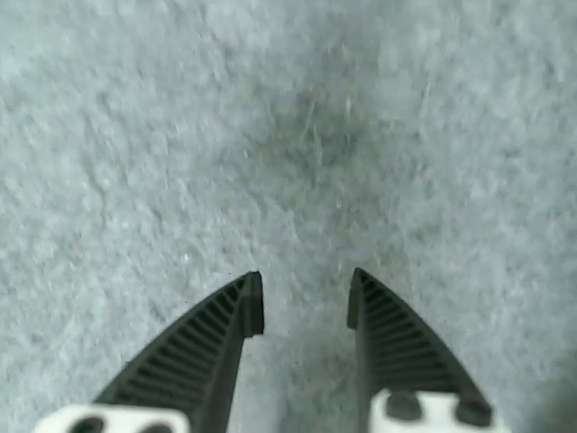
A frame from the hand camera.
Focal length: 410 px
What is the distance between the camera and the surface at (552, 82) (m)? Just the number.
0.215
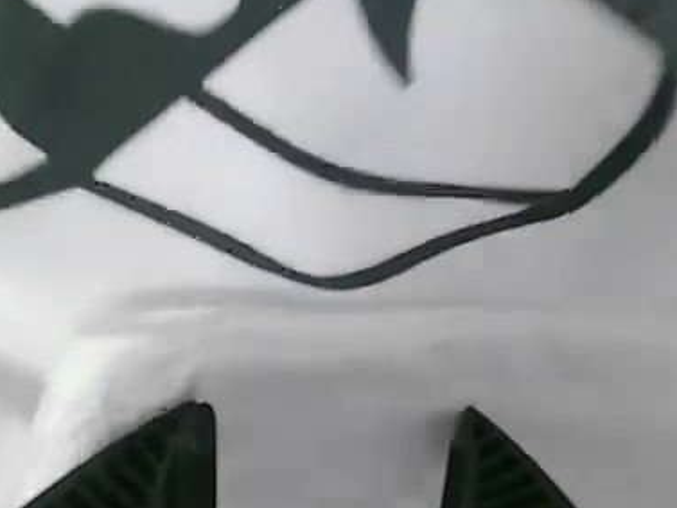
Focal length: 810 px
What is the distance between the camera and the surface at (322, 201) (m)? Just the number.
0.138
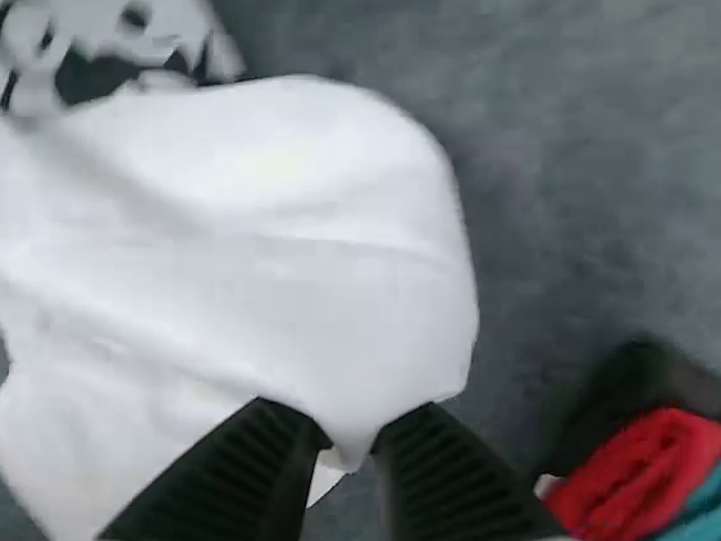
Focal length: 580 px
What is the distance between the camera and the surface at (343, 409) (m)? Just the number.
0.120
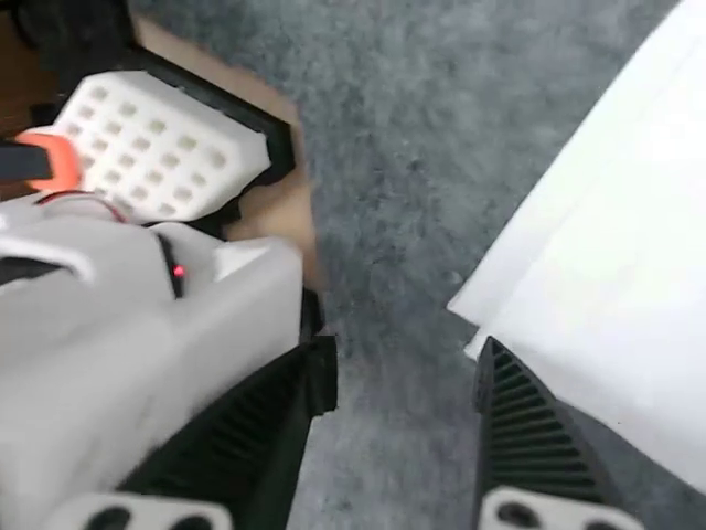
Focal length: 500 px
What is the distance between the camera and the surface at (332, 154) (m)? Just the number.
0.142
